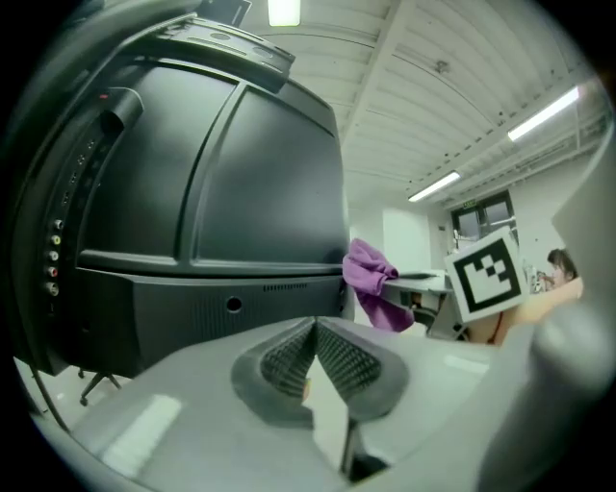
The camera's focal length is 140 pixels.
Prompt: Estimate the distance that separates pixel (211, 142) and the cloth at (371, 283). Reply in plain English.
Response: roughly 0.293 m

Prompt: need distance pixel (424, 139) to pixel (393, 270)
Reply in plain English.
Response: Approximately 2.549 m.

Prompt: What's the z-distance of the cloth at (371, 283) from the camera? Reply in plain English.
Response: Roughly 0.203 m.

Prompt: Depth of pixel (393, 270) from the viewer? Reply in plain English.
Response: 0.197 m or so.

